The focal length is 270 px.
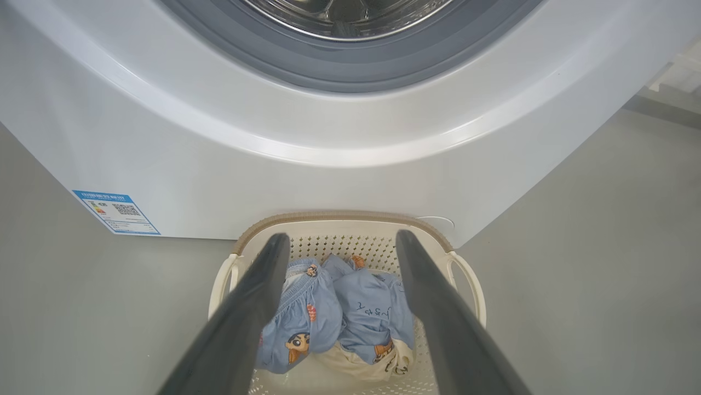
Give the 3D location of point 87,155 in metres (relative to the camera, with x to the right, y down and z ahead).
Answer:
(-0.257, -0.035, 0.257)

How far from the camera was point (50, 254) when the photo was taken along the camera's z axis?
1.233 ft

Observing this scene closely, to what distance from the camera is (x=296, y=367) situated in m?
0.349

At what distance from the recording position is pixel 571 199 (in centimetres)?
67.1

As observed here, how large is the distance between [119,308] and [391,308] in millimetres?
370

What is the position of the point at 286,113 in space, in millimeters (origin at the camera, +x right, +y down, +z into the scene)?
(-58, -72, 251)

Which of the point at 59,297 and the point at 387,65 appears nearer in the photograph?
the point at 387,65

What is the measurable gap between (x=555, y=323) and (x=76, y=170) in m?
0.728

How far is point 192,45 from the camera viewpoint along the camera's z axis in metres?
0.192

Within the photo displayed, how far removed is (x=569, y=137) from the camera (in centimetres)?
27.4

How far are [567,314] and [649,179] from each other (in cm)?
68.1

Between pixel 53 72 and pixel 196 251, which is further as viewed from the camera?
pixel 196 251

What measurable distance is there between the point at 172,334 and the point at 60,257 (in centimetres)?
21.0

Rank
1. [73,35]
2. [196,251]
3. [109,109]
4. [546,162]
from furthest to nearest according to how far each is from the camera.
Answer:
[196,251] > [546,162] > [109,109] > [73,35]

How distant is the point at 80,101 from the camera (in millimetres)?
205

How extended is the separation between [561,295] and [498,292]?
0.137 m

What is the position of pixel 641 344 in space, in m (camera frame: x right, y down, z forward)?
(0.549, 0.288, 0.478)

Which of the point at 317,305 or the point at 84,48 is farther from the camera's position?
the point at 317,305

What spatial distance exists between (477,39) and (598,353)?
1.904 ft

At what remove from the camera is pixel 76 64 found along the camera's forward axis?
0.180 metres

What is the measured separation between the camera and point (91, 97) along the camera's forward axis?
203mm

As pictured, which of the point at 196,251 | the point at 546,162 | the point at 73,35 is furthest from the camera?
the point at 196,251

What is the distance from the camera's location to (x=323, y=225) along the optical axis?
1.215ft
